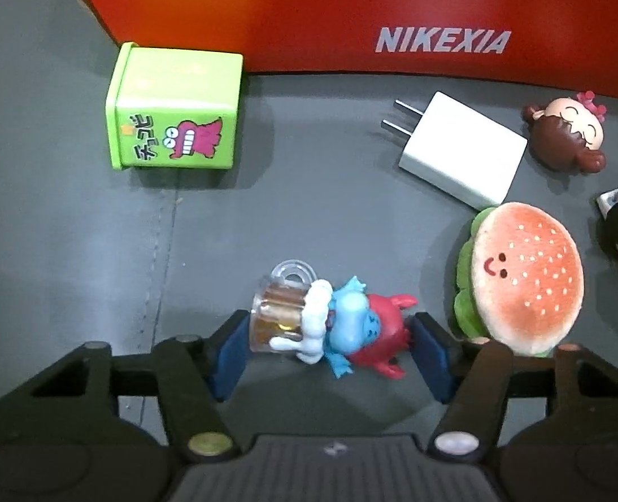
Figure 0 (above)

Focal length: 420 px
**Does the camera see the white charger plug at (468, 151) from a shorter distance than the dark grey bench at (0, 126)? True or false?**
true

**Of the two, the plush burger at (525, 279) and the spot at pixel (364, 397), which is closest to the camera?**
the plush burger at (525, 279)

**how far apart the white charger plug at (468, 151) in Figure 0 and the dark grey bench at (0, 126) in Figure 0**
around 265 mm

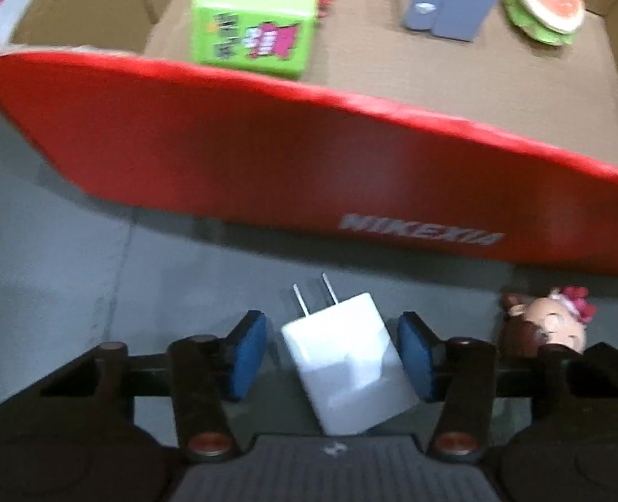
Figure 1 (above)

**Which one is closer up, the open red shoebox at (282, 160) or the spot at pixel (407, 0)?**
the open red shoebox at (282, 160)

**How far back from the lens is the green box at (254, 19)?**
around 155 mm

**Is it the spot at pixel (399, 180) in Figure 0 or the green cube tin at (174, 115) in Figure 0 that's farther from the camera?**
the spot at pixel (399, 180) in Figure 0

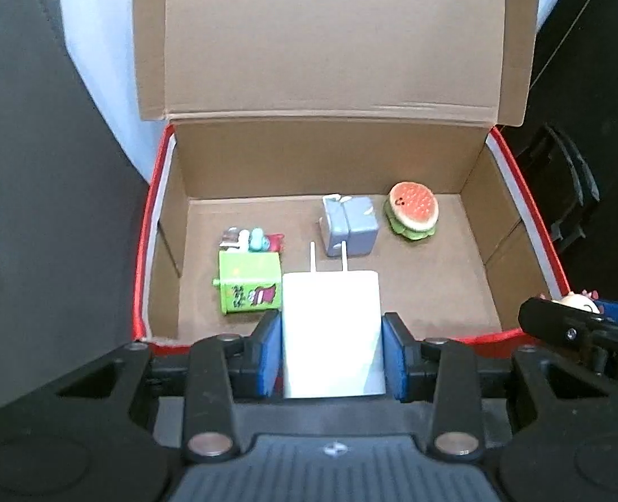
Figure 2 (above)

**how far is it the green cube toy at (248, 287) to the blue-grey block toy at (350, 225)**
around 110 mm

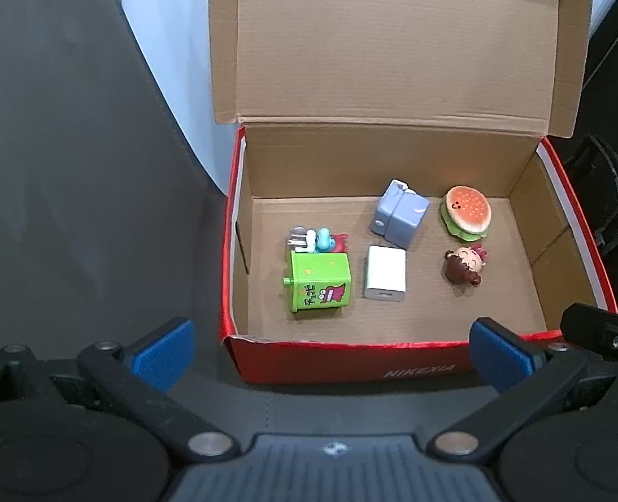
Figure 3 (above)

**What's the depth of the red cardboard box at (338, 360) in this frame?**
around 296 mm

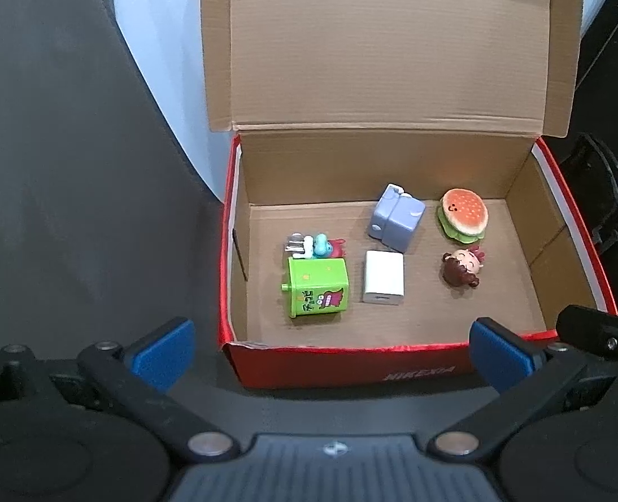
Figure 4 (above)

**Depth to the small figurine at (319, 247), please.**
around 406 mm

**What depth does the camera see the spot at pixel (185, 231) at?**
around 363 mm

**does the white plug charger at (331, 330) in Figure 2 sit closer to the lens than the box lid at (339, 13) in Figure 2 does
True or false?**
true

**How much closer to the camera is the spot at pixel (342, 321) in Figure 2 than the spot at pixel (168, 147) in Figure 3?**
187 mm

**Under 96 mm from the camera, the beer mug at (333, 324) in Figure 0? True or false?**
false

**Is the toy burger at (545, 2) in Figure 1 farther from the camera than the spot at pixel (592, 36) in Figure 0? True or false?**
true

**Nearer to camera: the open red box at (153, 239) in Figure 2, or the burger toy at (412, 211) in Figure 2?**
the open red box

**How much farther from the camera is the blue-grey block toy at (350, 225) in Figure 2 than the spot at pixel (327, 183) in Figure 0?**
191 mm

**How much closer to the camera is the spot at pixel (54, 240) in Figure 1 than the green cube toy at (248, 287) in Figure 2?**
152 mm

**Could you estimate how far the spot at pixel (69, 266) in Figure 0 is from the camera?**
around 183 mm

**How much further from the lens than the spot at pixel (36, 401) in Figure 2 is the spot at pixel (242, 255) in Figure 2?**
around 282 mm

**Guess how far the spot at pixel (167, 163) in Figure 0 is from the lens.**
around 161 mm

